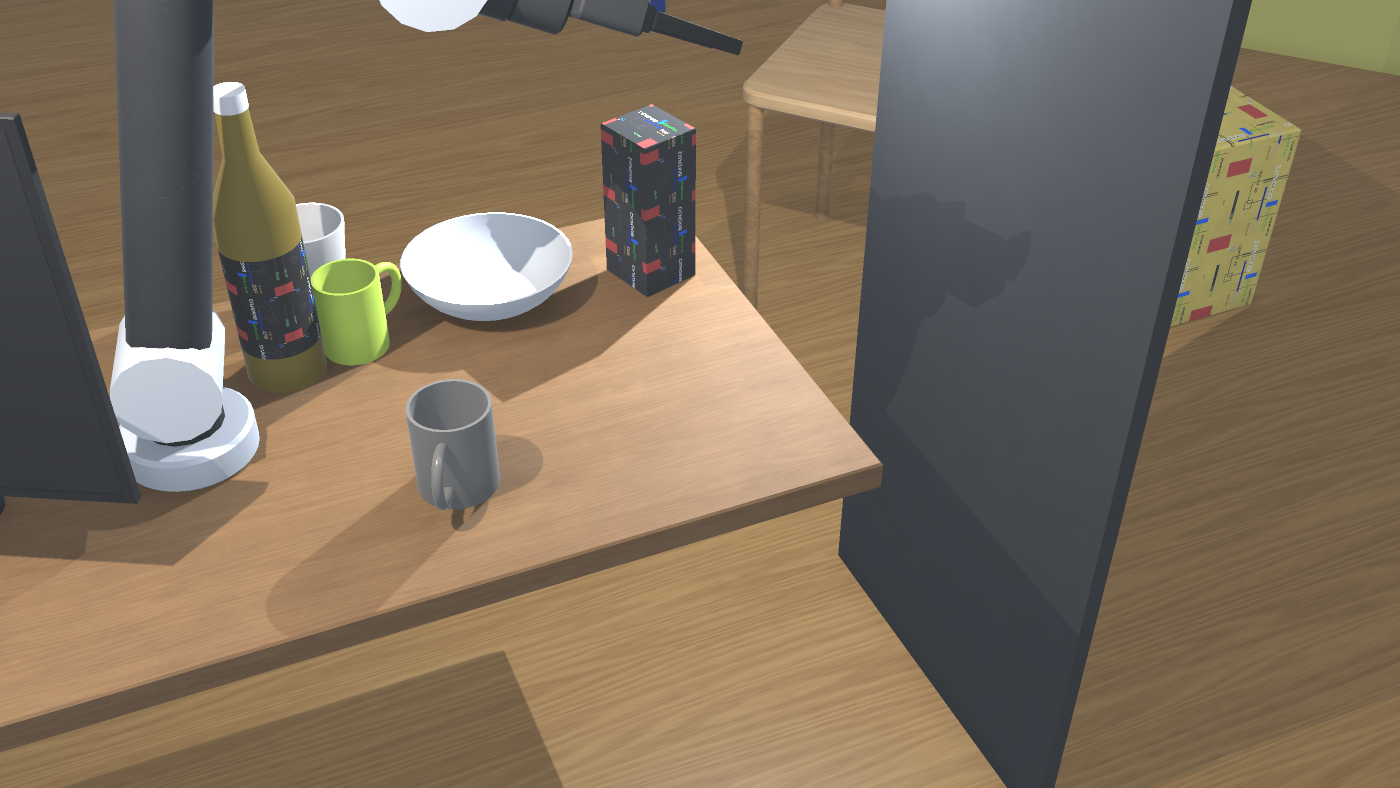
Quick one: depth of the spot at pixel 255,99? I need it in feet. Just the number.
11.1

Depth ordering question: the spot at pixel 592,194 in front of the mug located at 355,312 relative to the camera?
No.

Give the depth of the box located at 649,198 relative to the camera. I need it in feet. Just the number.
4.8

Please identify which of the bowl located at 487,265 and the spot at pixel 1388,377 is nearest the camera.
bowl located at 487,265

